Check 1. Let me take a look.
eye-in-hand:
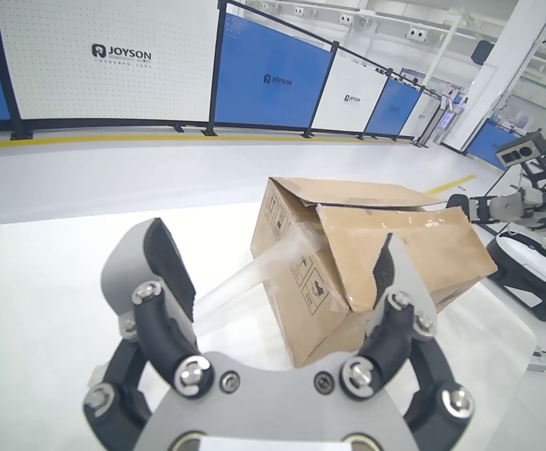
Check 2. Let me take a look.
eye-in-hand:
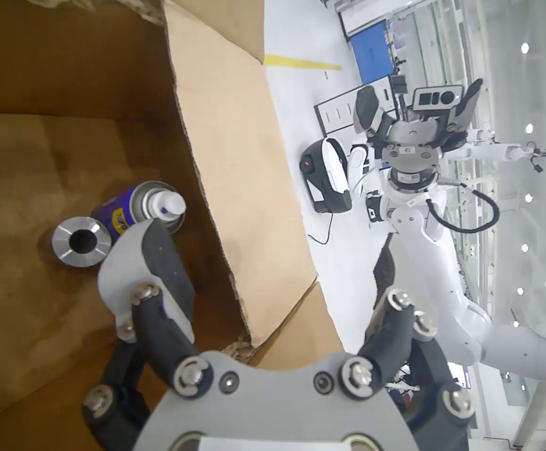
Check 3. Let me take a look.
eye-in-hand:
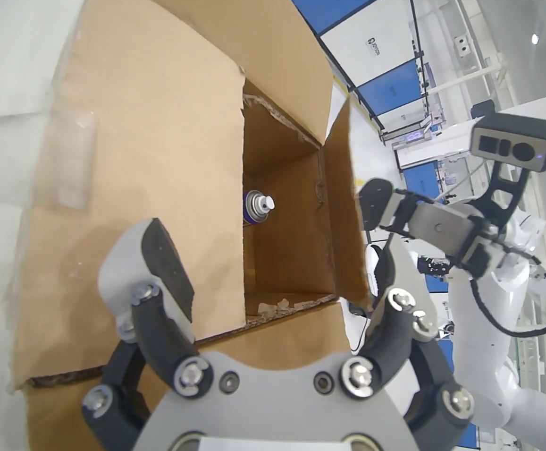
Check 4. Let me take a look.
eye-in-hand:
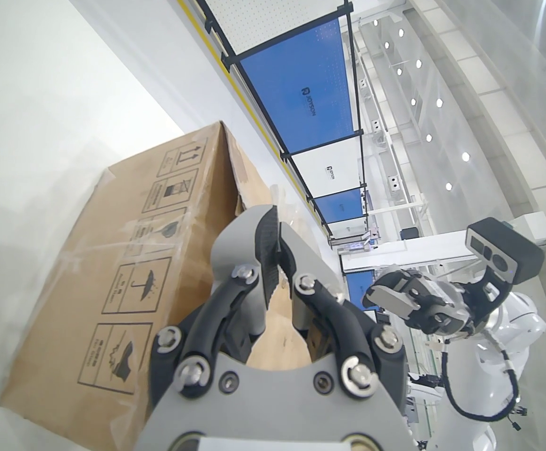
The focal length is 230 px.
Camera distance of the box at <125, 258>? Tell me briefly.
Somewhere near 0.16 m.
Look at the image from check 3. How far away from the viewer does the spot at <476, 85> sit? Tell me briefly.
About 5.31 m.
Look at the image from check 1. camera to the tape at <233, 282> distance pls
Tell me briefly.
About 0.27 m.
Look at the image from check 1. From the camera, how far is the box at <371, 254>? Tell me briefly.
Looks like 0.25 m.
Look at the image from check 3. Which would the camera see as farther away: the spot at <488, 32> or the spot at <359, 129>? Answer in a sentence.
I'd go with the spot at <488, 32>.
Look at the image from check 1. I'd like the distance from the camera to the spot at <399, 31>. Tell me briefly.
Approximately 5.35 m.
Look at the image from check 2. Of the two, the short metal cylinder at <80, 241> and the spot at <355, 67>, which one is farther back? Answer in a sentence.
The spot at <355, 67>, it's more distant.
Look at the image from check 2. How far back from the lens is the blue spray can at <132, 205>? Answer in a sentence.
The depth is 0.16 m.
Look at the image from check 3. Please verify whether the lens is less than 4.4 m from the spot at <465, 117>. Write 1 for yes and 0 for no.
0
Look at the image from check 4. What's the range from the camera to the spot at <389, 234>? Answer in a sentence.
It's 7.11 m away.
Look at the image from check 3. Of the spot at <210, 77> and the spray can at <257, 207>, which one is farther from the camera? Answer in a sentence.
I'd go with the spray can at <257, 207>.
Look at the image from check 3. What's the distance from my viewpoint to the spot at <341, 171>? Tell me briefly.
0.28 m, roughly.
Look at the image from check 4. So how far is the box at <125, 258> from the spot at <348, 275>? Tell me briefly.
7.69 m or so.
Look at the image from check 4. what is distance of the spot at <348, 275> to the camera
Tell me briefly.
7.23 m or so.
